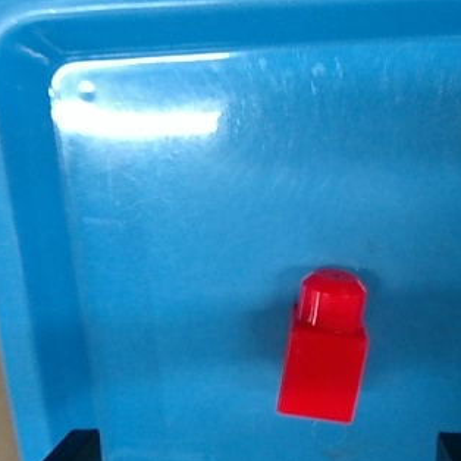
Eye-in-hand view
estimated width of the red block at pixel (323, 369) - 3.1 cm
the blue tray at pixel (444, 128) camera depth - 23.4 cm
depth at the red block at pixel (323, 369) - 22.6 cm
